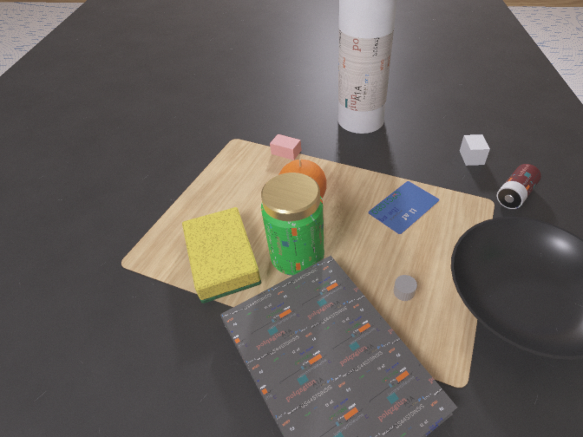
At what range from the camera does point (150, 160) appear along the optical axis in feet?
2.025

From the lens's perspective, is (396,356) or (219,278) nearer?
(396,356)

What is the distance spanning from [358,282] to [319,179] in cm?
13.5

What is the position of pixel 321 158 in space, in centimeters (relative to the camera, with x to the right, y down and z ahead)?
(4.5, -9.0, 59.4)

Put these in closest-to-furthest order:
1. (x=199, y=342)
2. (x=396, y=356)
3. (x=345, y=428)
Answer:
(x=345, y=428), (x=396, y=356), (x=199, y=342)

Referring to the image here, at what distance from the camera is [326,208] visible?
522mm

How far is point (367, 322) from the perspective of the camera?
1.268ft

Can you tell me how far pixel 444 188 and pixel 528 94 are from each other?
0.314 m

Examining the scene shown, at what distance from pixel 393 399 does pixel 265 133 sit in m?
0.442

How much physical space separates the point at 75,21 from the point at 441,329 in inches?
42.18

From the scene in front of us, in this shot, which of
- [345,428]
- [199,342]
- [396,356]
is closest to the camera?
[345,428]

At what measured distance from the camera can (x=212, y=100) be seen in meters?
0.724

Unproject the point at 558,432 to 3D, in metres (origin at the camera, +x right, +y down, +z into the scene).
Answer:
(0.228, 0.183, 0.322)

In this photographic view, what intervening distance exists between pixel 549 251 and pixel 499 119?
288 mm

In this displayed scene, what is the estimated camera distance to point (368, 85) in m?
0.568

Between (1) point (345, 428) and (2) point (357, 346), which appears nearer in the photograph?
(1) point (345, 428)

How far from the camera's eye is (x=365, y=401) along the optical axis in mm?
337

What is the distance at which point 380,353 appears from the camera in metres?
0.364

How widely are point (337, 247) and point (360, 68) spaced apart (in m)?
0.259

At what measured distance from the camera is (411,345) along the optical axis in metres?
0.386

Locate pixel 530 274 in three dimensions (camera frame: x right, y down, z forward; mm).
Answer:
(266, 63, 423)

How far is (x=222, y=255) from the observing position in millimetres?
446

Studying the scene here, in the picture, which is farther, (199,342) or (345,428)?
(199,342)
